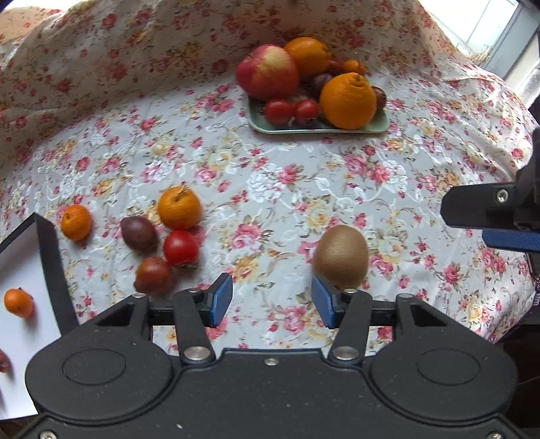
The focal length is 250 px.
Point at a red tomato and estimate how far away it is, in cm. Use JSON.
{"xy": [180, 247], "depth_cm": 21.0}
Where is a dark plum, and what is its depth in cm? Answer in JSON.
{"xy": [139, 233], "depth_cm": 21.2}
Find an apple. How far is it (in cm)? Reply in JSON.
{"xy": [266, 72], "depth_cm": 24.8}
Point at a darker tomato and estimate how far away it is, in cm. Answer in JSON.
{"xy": [154, 275], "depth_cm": 19.8}
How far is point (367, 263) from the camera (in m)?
0.20
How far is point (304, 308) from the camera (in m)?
0.22
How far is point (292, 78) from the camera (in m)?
0.26
